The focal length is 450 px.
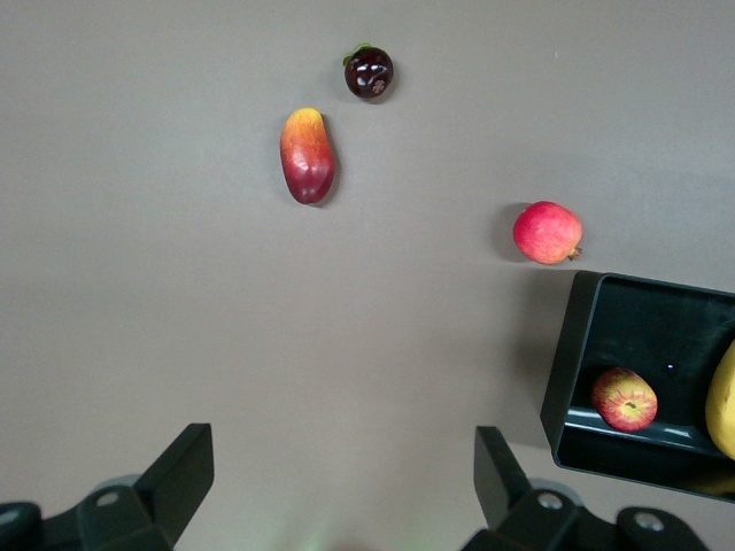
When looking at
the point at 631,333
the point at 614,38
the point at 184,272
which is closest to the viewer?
the point at 614,38

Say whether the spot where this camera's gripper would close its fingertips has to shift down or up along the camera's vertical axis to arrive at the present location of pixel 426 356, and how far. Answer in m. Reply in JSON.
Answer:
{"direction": "down", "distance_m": 0.046}

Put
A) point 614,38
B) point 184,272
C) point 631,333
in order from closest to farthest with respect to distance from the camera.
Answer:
1. point 614,38
2. point 631,333
3. point 184,272

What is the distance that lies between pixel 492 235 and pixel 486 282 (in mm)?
65

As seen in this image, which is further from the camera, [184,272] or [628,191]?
[184,272]

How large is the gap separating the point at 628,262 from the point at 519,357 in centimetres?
19.1

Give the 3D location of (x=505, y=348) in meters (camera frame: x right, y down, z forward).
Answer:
(0.188, 0.095, 0.622)

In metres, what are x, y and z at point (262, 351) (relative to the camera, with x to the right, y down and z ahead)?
(-0.162, 0.106, 0.663)

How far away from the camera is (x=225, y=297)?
65.6 cm

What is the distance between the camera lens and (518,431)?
2.099ft

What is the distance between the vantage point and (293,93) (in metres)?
0.60

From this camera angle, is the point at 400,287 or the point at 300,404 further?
the point at 300,404

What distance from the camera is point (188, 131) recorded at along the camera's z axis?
2.045 feet

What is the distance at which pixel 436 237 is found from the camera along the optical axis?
1.994ft

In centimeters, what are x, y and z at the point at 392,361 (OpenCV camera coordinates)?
(3.0, 11.6, 64.3)

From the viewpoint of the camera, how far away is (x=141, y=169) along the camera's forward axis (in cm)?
63.9

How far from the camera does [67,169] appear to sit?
2.137 feet

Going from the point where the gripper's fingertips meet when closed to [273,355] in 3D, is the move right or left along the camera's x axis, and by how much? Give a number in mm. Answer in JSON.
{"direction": "left", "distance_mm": 134}

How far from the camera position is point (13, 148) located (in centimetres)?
65.6

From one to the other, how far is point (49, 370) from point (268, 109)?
21.25 inches

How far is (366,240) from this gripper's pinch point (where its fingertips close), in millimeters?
470

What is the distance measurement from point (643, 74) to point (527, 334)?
0.36 meters

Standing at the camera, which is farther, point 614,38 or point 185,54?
point 185,54

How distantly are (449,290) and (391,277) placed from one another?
8.3 cm

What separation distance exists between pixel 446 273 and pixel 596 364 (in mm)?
243

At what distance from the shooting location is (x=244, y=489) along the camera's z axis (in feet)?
2.30

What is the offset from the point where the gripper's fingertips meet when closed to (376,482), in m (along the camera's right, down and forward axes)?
(0.018, 0.246, 0.511)
